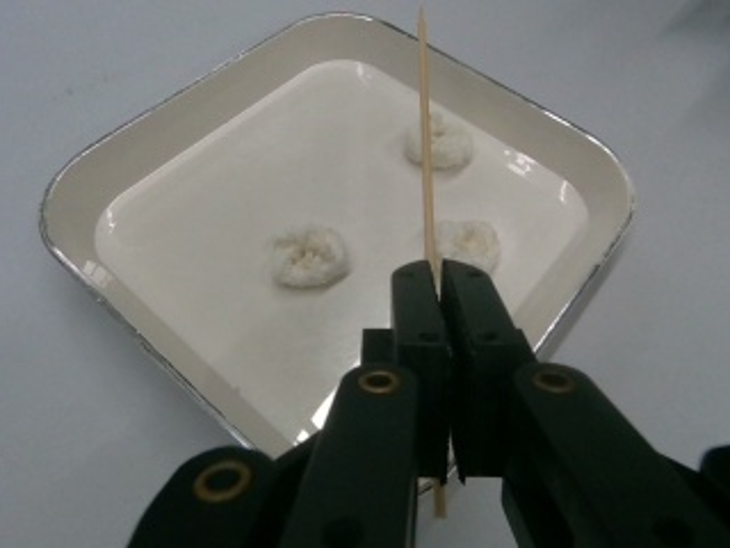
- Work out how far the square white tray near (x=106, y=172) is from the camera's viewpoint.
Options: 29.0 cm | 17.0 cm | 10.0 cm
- 17.0 cm
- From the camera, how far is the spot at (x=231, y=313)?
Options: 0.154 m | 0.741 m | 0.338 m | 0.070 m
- 0.154 m
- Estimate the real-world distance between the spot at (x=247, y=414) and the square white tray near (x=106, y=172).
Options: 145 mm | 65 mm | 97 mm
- 97 mm
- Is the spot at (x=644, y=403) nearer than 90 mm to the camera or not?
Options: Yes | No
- No
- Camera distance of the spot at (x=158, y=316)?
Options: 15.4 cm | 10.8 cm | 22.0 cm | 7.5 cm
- 15.4 cm
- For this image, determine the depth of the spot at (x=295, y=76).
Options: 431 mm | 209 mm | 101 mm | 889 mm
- 209 mm
